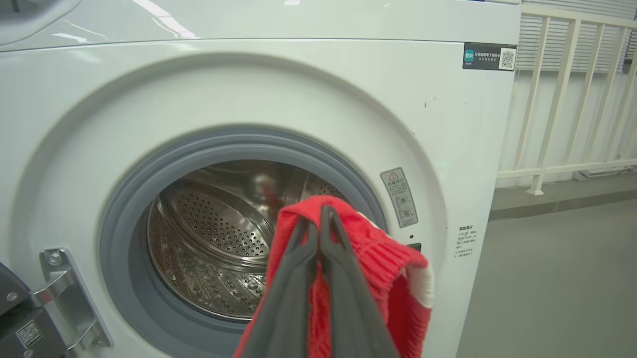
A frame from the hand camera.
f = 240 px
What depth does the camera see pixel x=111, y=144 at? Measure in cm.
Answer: About 21.0 cm.
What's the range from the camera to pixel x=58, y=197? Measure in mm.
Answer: Pixel x=58, y=197 sits about 213 mm away.
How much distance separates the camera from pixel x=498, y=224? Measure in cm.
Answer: The camera is 121.5 cm from pixel x=498, y=224.
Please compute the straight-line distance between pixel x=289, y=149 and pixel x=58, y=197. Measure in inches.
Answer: Around 8.7 in, point to point.
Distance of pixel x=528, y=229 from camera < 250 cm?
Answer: yes
